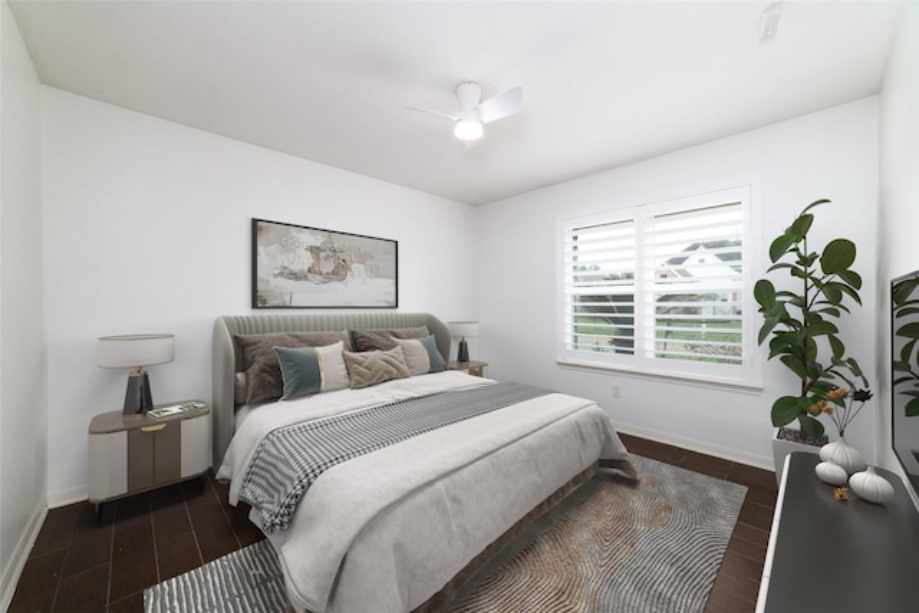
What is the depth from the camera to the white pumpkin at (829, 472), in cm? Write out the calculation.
Edges: (815, 467), (847, 480)
True size across the line of sight ≈ 14.8 cm
Apparent size = sqrt((847 - 815)^2 + (480 - 467)^2) = 35 px
Focal length ≈ 360 px
Depth = focal length * true size / apparent size = 360 * 14.8 / 35 = 152.2 cm
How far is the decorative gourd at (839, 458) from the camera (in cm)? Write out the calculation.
Edges: (826, 443), (857, 471)
True size across the line of sight ≈ 18.1 cm
Apparent size = sqrt((857 - 826)^2 + (471 - 443)^2) = 42 px
Depth = focal length * true size / apparent size = 360 * 18.1 / 42 = 155.1 cm
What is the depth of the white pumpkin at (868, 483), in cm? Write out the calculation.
Edges: (855, 472), (888, 502)
True size across the line of sight ≈ 16.7 cm
Apparent size = sqrt((888 - 855)^2 + (502 - 472)^2) = 45 px
Depth = focal length * true size / apparent size = 360 * 16.7 / 45 = 133.6 cm
